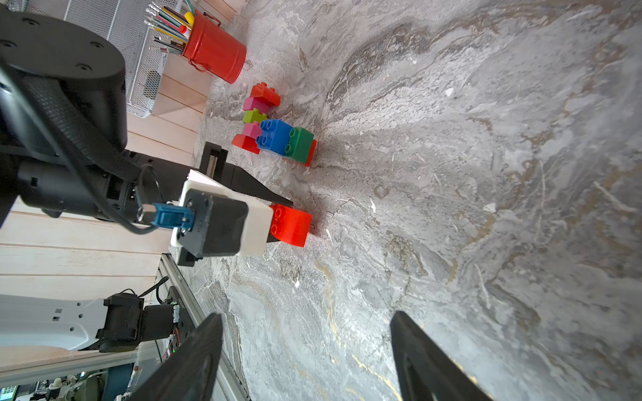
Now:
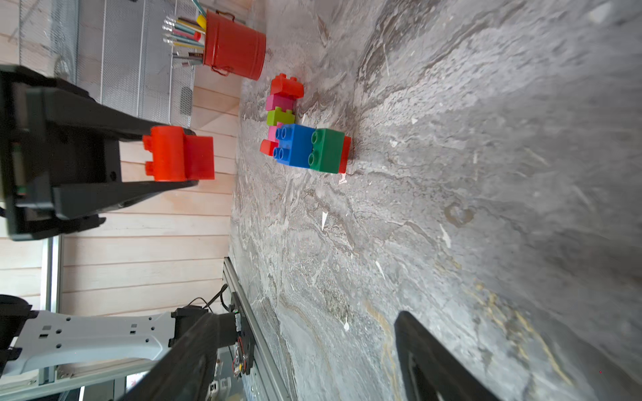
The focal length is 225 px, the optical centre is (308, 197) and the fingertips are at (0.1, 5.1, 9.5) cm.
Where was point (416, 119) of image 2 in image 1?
[362, 132]
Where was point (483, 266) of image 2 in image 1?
[391, 221]
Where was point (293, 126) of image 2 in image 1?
[277, 122]
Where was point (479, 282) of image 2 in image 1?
[388, 230]
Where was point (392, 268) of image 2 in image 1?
[337, 231]
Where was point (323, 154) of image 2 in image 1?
[297, 146]
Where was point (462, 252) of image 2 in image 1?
[381, 214]
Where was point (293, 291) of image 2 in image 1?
[248, 268]
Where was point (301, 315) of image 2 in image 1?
[254, 287]
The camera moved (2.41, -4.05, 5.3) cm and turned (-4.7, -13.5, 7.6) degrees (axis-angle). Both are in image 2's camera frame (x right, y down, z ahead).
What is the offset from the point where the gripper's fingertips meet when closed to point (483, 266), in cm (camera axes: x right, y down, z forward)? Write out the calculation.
In image 1: (391, 221)
Lens distortion: small
With the camera's turn undone = (391, 221) rotated by (4.7, 13.5, -7.6) degrees = (459, 188)
Disparity in y = 188 - 266 = -78 px
Pixels from centre = 188 - 197 = -9 px
Depth = (focal length × move down - pixels from centre × move ahead) / disparity = (225 × (-4.05) - (-9) × 5.3) / (-78) = (-911.25 - (-47.7)) / (-78) = -863.55 / (-78) = 11.1 cm
Right of the camera ≈ 8.7 cm
Down from the camera ≈ 3.2 cm
Offset = (right, down, depth) - fingertips = (8.7, 3.2, 11.1) - (0.1, 5.1, 9.5) = (8.6, -1.9, 1.6) cm
Between the fingers? no
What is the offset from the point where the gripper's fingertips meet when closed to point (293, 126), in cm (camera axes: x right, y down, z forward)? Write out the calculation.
In image 1: (277, 122)
Lens distortion: small
With the camera's turn undone = (277, 122) rotated by (4.7, 13.5, -7.6) degrees = (319, 103)
Disparity in x = 319 - 293 = 26 px
Pixels from centre = 319 - 308 = 11 px
Depth = (focal length × move right - pixels from centre × move ahead) / disparity = (225 × 2.41 - 11 × 5.3) / 26 = (542.25 - 58.3) / 26 = 483.95 / 26 = 18.6 cm
Right of the camera ≈ -1.3 cm
Down from the camera ≈ -5.5 cm
Offset = (right, down, depth) - fingertips = (-1.3, -5.5, 18.6) - (0.1, 5.1, 9.5) = (-1.4, -10.6, 9.1) cm
Between the fingers? no
